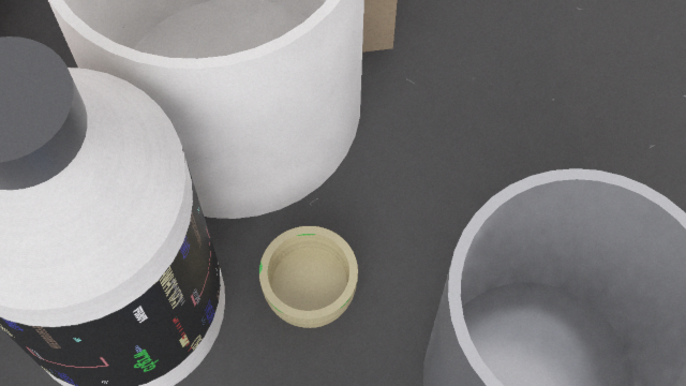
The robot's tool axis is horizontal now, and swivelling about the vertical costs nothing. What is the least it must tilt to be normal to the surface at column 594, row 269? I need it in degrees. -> 0 deg
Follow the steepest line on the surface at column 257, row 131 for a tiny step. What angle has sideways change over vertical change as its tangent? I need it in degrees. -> 0 deg
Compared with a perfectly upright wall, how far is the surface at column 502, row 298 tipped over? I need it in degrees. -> 90 deg
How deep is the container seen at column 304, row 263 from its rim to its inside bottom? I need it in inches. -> 0.5 inches
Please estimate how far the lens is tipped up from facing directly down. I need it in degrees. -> 24 deg
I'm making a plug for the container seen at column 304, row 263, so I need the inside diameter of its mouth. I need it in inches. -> 1.0 inches
